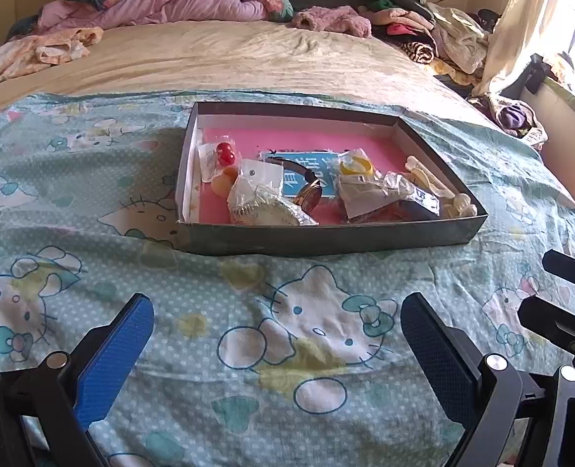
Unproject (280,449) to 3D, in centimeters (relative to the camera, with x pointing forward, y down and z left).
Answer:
(15.0, 13.0, 0.3)

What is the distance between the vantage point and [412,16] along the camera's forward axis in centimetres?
131.6

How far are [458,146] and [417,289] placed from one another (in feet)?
1.21

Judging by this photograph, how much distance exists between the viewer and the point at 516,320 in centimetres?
23.7

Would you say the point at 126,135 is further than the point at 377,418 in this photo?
Yes

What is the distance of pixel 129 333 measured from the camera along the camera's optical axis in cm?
8.8

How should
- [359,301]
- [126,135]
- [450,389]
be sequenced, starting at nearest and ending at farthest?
[450,389] < [359,301] < [126,135]

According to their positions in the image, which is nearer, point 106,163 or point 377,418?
point 377,418

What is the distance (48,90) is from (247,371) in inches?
26.14

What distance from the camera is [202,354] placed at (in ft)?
0.60

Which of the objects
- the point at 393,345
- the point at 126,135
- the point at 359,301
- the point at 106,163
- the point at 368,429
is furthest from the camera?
the point at 126,135

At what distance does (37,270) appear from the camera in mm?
183

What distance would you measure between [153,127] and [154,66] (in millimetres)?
337

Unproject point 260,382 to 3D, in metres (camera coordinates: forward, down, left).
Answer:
(0.177, 0.095, 0.016)

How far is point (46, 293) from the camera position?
174mm

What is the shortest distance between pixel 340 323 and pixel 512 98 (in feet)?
6.95

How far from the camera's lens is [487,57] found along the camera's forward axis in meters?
1.31

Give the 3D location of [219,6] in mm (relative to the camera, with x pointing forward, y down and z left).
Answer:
(1126, -1068, 311)

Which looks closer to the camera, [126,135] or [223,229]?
[223,229]

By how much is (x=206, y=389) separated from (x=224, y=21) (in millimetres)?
1519

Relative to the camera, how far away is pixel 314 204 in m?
0.28

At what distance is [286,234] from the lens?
0.729ft

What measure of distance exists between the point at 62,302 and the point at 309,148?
1.039ft
